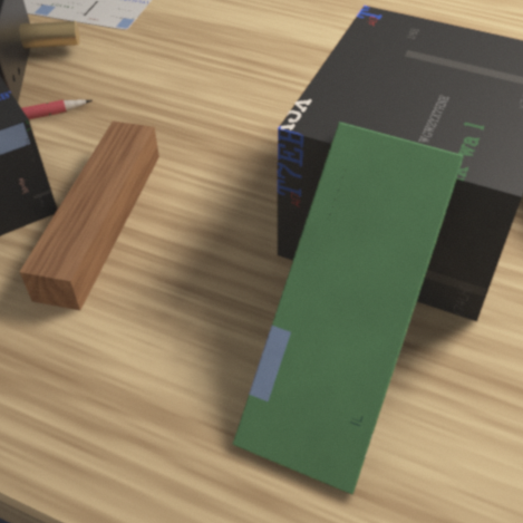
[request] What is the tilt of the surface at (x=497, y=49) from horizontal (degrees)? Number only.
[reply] 0
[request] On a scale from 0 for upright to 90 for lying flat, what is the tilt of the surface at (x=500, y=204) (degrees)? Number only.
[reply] 0
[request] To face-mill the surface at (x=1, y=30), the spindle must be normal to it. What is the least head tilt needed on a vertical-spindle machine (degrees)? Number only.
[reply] 89
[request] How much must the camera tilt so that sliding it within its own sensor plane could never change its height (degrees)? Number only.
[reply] 41
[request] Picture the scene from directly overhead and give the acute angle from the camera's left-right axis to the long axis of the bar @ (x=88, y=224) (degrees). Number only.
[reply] 77
